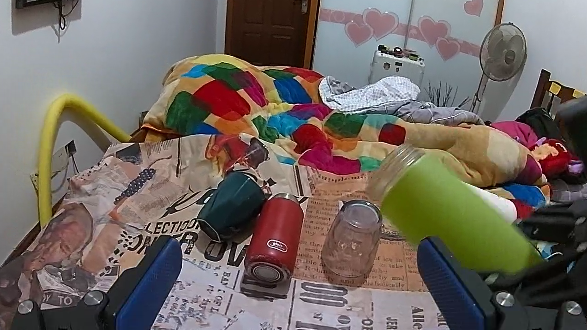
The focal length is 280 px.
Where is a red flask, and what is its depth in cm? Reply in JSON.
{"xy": [276, 238], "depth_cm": 32.3}
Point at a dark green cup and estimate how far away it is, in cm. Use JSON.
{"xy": [232, 205], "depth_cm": 36.6}
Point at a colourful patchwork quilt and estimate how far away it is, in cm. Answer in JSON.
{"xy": [279, 110], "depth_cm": 99.6}
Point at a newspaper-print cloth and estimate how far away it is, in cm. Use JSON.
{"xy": [252, 322], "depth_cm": 28.2}
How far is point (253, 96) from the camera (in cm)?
90.9
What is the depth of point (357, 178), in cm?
64.4
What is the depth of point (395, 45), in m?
2.02
